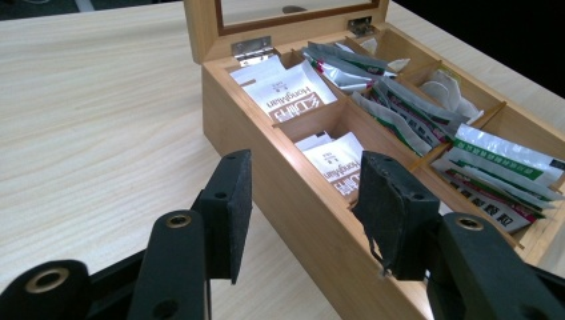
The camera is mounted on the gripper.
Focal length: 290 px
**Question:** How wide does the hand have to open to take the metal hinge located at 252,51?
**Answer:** ~1.9 cm

